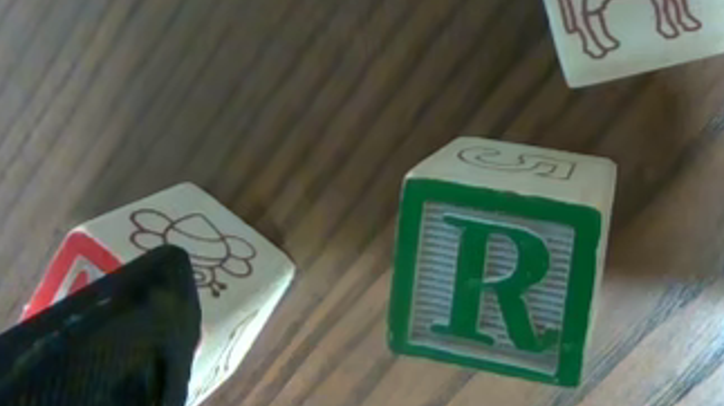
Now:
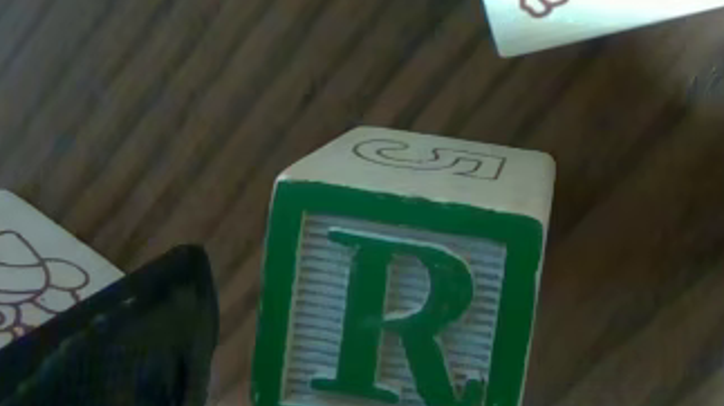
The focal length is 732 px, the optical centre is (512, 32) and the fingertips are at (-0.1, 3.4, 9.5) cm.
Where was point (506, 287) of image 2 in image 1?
[575, 260]
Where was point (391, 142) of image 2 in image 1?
[486, 149]
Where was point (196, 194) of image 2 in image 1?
[334, 186]
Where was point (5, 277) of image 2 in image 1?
[201, 247]
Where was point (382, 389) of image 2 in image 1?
[482, 334]
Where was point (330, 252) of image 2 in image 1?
[444, 231]
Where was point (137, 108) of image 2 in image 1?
[290, 120]
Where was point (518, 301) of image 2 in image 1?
[584, 271]
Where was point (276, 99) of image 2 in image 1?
[396, 113]
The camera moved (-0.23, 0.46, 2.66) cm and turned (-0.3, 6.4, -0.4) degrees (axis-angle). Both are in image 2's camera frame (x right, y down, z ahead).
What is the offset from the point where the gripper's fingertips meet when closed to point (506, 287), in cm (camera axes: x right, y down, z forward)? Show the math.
Same point in image 1: (575, 260)
Lens distortion: small
Without the rotation = (575, 260) rotated by (0.3, -6.4, 0.4) degrees = (491, 255)
Parallax in y = 255 - 287 = -32 px
Pixels from centre = 255 - 32 = 223 px
Depth = (focal length × move down - pixels from centre × move ahead) / parallax = (732 × 0.46 - 223 × 2.66) / (-32) = (336.72 - 593.18) / (-32) = -256.46 / (-32) = 8.0 cm
Right of the camera = (x - centre x) × depth / focal length = (506 - 512) × 8.0 / 732 = -0.1 cm
Down from the camera = (y - centre y) × depth / focal length = (287 - 32) × 8.0 / 732 = 2.8 cm
Offset = (right, down, depth) - fingertips = (-0.1, 2.8, 8.0) - (-0.1, 3.4, 9.5) = (0.0, -0.6, -1.5) cm
Between the fingers? maybe
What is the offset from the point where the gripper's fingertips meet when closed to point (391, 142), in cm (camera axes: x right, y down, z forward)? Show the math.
Same point in image 1: (486, 149)
Lens distortion: small
Without the rotation = (486, 149) rotated by (0.3, -6.4, 0.4) degrees = (403, 146)
Parallax in x = 403 - 391 = 12 px
Pixels from centre = 403 - 512 = -109 px
Depth = (focal length × move right - pixels from centre × move ahead) / parallax = (732 × (-0.23) - (-109) × 2.66) / 12 = (-168.36 - (-289.94)) / 12 = 121.58 / 12 = 10.1 cm
Right of the camera = (x - centre x) × depth / focal length = (391 - 512) × 10.1 / 732 = -1.7 cm
Down from the camera = (y - centre y) × depth / focal length = (142 - 32) × 10.1 / 732 = 1.5 cm
Offset = (right, down, depth) - fingertips = (-1.7, 1.5, 10.1) - (-0.1, 3.4, 9.5) = (-1.6, -1.9, 0.6) cm
Between the fingers? maybe
